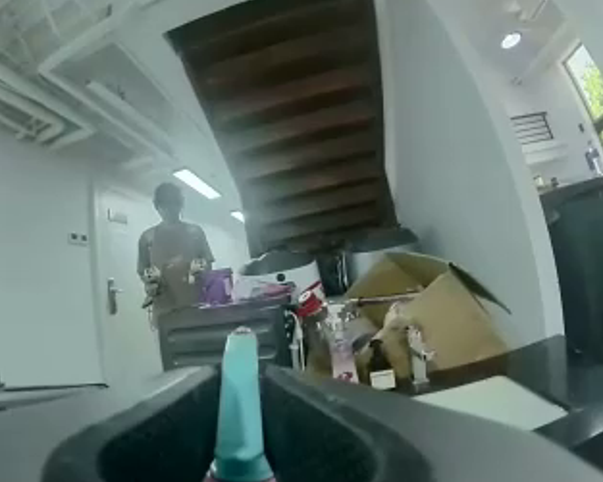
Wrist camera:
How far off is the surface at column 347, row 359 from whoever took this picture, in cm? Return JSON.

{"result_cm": 77.3}

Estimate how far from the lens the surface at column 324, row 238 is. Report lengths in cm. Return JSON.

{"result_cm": 282.3}

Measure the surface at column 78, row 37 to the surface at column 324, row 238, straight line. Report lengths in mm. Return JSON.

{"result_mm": 2474}

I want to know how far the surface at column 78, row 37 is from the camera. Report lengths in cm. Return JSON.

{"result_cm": 101.8}

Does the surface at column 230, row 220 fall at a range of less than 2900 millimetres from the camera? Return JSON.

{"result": false}

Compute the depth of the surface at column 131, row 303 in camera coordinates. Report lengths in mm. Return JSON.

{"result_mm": 2435}

